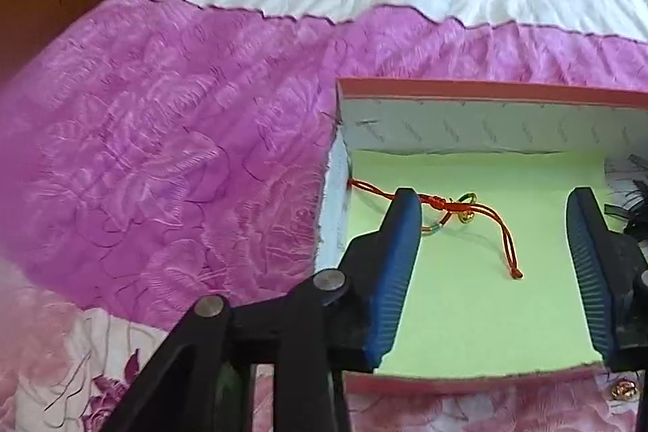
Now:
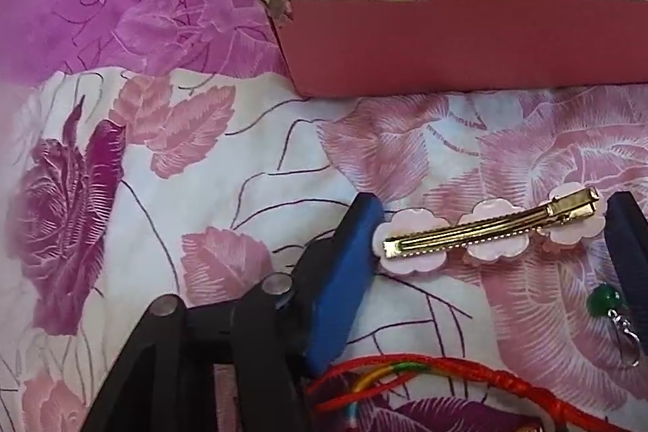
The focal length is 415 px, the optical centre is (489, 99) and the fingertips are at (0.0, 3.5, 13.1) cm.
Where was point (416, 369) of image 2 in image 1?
out of view
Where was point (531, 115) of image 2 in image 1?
[499, 410]
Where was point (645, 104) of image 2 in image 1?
[584, 392]
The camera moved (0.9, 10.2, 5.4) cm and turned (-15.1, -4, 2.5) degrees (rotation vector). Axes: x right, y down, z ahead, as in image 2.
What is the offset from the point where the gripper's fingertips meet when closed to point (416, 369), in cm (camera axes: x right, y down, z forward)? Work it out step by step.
In image 1: out of view, so can't triangulate
Depth ≈ 8.6 cm
Right of the camera ≈ -1.8 cm
Down from the camera ≈ 6.7 cm
From the fingertips = (right, down, depth) − fingertips = (-1.8, 6.7, 8.6) − (0.0, 3.5, 13.1) = (-1.8, 3.2, -4.5) cm
Between the fingers? no
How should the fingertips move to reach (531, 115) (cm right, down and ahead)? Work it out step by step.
In image 1: (499, 410)
Lens distortion: too large to triangulate
Depth ≈ 14.6 cm
Right of the camera = (x − centre x) × depth / focal length = (531 − 489) × 14.6 / 415 = 1.5 cm
Down from the camera = (y − centre y) × depth / focal length = (115 − 99) × 14.6 / 415 = 0.6 cm
From the fingertips = (right, down, depth) − fingertips = (1.5, 0.6, 14.6) − (0.0, 3.5, 13.1) = (1.5, -2.9, 1.5) cm
Between the fingers? no
